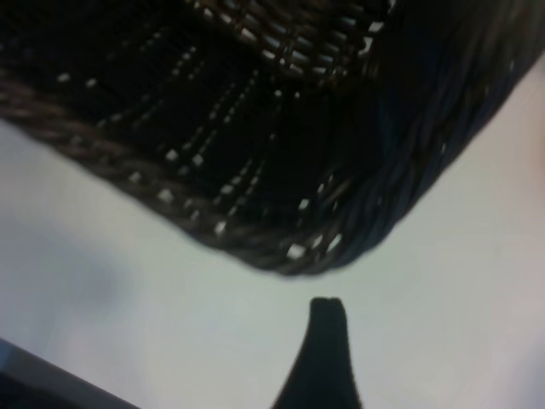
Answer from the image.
Prompt: Give me the depth of the surface at [366, 267]. Answer in centimetres. Answer in a sentence.
Response: The distance between the lens and the surface at [366, 267] is 17.9 cm.

Prompt: What is the true 3D distance from the surface at [372, 370] to the surface at [25, 225] in centimetres? Answer in a sentence.
Response: Between the surface at [372, 370] and the surface at [25, 225], the distance is 16.2 cm.

Prompt: From the camera, how far is the surface at [290, 299] in centimetres? Answer in a sentence.
Response: The surface at [290, 299] has a depth from the camera of 18.5 cm.

Prompt: please estimate depth for the surface at [25, 225]
Answer in centimetres. Answer in a sentence.
Response: The range from the camera to the surface at [25, 225] is 19.2 cm.

Prompt: Please tell me the depth of the surface at [372, 370] as seen from the camera. Answer in centimetres. Answer in a sentence.
Response: The surface at [372, 370] appears at a camera distance of 18.7 cm.

